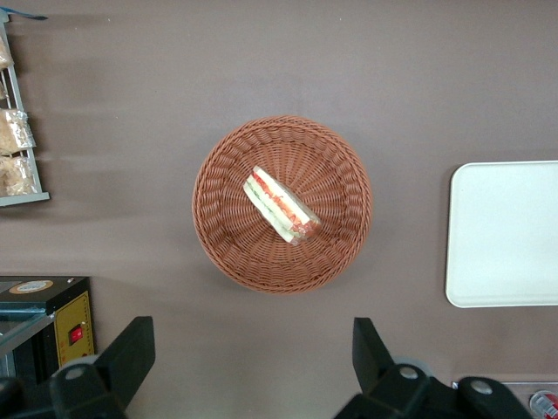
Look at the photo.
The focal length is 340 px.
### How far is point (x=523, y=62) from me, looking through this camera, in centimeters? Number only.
56.0

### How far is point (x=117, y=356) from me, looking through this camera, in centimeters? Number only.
11.5

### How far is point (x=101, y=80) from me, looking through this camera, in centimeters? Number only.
57.5

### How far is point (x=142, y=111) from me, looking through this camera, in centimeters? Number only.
58.2

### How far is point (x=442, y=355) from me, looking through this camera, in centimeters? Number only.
64.6

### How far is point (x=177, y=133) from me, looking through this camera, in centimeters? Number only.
58.7

